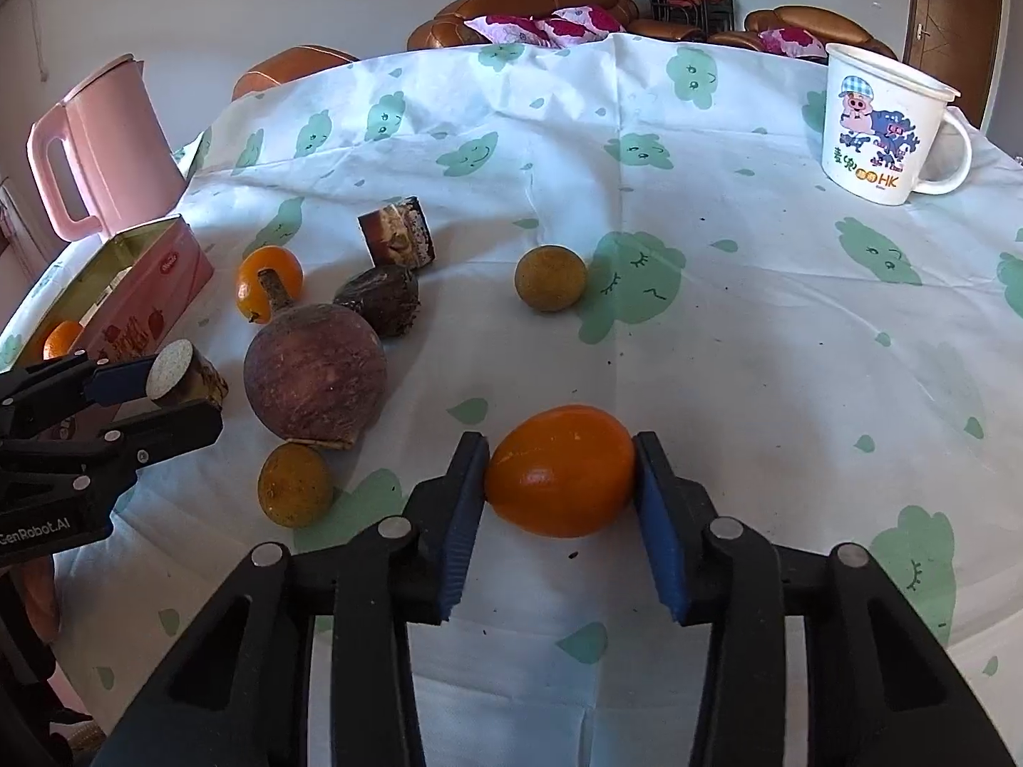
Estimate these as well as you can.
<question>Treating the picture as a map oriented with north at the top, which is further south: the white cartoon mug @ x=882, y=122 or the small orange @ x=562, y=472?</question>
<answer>the small orange</answer>
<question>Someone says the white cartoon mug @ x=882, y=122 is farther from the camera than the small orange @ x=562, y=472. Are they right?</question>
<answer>yes</answer>
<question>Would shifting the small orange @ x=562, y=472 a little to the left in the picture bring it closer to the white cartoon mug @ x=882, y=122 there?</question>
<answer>no</answer>
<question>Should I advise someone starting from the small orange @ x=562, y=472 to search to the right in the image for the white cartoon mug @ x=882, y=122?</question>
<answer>yes</answer>
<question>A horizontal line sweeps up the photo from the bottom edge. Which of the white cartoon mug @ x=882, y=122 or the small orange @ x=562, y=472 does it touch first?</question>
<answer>the small orange</answer>
